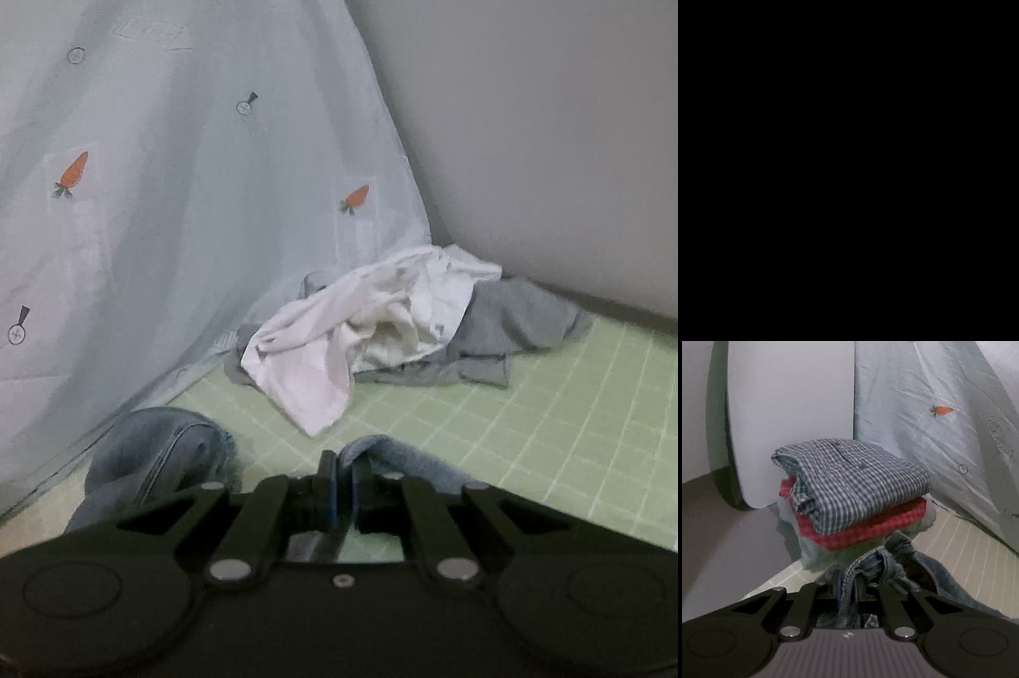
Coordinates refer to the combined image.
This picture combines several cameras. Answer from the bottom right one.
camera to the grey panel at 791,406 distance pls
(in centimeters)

39.8 cm or so.

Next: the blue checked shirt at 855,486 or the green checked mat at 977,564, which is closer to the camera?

The blue checked shirt is the nearer one.

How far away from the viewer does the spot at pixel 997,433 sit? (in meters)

Looks like 0.363 m.

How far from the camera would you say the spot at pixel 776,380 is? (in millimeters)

It's 339 mm away.

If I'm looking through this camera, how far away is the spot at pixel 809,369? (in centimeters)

Approximately 38.4 cm.

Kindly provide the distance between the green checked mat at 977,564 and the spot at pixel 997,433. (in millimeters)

~338 mm

